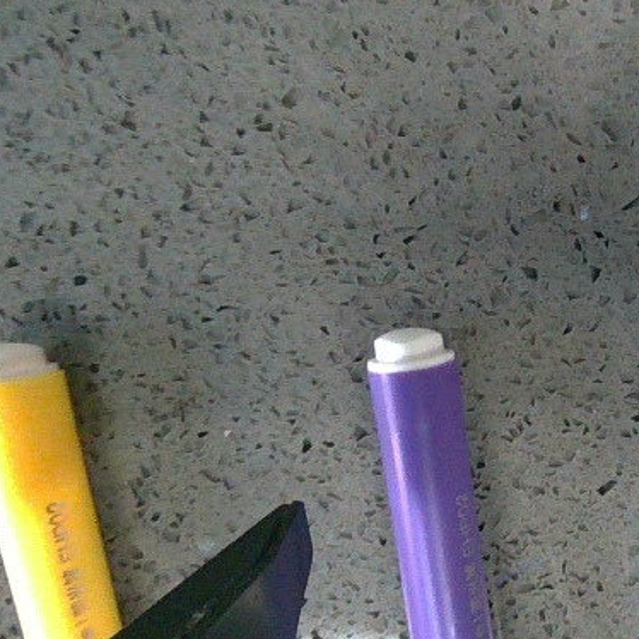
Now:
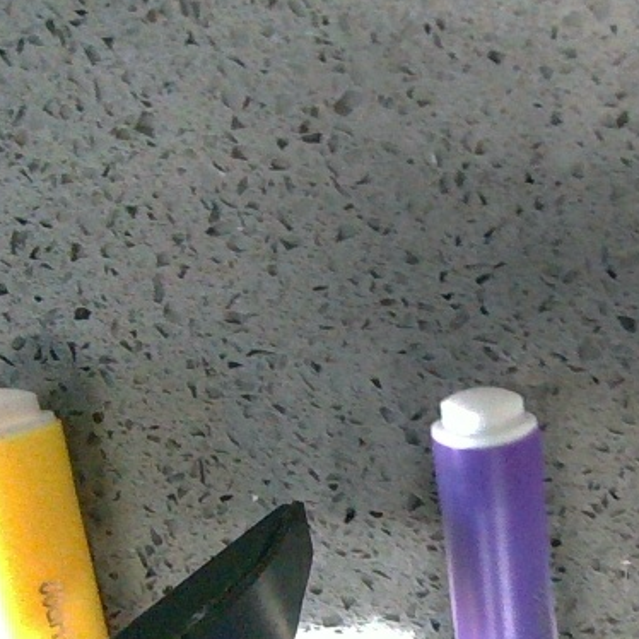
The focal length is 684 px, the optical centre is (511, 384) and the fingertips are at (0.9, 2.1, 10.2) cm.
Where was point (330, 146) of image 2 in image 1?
[280, 133]
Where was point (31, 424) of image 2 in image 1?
[38, 372]
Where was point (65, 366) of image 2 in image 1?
[67, 325]
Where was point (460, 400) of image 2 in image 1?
[389, 337]
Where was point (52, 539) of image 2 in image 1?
[56, 470]
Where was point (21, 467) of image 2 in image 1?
[28, 408]
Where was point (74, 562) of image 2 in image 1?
[75, 490]
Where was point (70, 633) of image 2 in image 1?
[74, 547]
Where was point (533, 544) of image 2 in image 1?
[455, 453]
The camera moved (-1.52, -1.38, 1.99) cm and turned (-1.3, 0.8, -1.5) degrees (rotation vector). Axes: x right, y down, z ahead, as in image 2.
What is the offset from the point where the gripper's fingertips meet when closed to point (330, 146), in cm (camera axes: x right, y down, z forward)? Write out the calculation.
In image 1: (280, 133)
Lens distortion: small
Without the rotation = (280, 133) rotated by (1.3, -0.8, 1.5) degrees = (274, 108)
Disparity in x = 274 - 330 = -56 px
Pixels from centre = 274 - 511 = -237 px
Depth = (focal length * move right - pixels from centre * move ahead) / disparity = (684 * (-1.52) - (-237) * 1.99) / (-56) = (-1039.68 - (-471.63)) / (-56) = -568.05 / (-56) = 10.1 cm
Right of the camera = (x - centre x) * depth / focal length = (330 - 511) * 10.1 / 684 = -2.7 cm
Down from the camera = (y - centre y) * depth / focal length = (146 - 384) * 10.1 / 684 = -3.5 cm
Offset = (right, down, depth) - fingertips = (-2.7, -3.5, 10.1) - (0.9, 2.1, 10.2) = (-3.6, -5.6, -0.1) cm
Between the fingers? no
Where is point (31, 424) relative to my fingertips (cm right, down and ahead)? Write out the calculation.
In image 1: (38, 372)
Lens distortion: small
Without the rotation = (38, 372) rotated by (1.3, -0.8, 1.5) degrees = (24, 344)
Disparity in y = 344 - 424 = -80 px
Pixels from centre = 344 - 384 = -40 px
Depth = (focal length * move down - pixels from centre * move ahead) / disparity = (684 * (-1.38) - (-40) * 1.99) / (-80) = (-943.92 - (-79.6)) / (-80) = -864.32 / (-80) = 10.8 cm
Right of the camera = (x - centre x) * depth / focal length = (31 - 511) * 10.8 / 684 = -7.6 cm
Down from the camera = (y - centre y) * depth / focal length = (424 - 384) * 10.8 / 684 = 0.6 cm
Offset = (right, down, depth) - fingertips = (-7.6, 0.6, 10.8) - (0.9, 2.1, 10.2) = (-8.5, -1.5, 0.6) cm
Between the fingers? no
